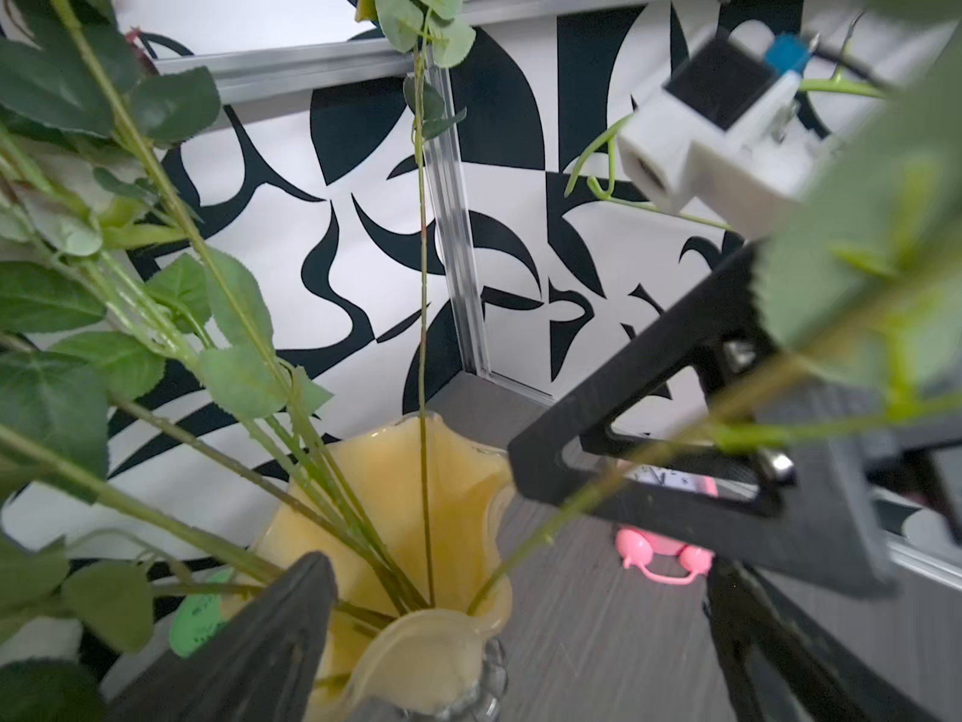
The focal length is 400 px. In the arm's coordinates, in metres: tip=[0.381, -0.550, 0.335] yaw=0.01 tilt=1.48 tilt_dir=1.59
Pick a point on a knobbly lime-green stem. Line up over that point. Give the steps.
Knobbly lime-green stem: at (58, 462)
Going straight down, the gripper lands: below the image
Offset right in the image ≈ -0.140 m
Offset up in the image ≈ 0.034 m
Image right, in the arm's axes = (cos(yaw), sin(yaw)) = (cos(0.01), sin(0.01)) = (1.000, 0.010)
Image up, in the arm's axes = (-sin(yaw), cos(yaw)) = (-0.010, 1.000)
Move = offset right · image right + offset up · image up = -0.140 · (1.000, 0.010) + 0.034 · (-0.010, 1.000) = (-0.140, 0.033) m
New position = tip + move = (0.381, -0.550) + (-0.140, 0.033) = (0.241, -0.517) m
Distance to move = √((-0.140)² + 0.033²) = 0.144 m
Lined up to begin with (within 0.02 m)? 0.144 ≥ 0.02, so no
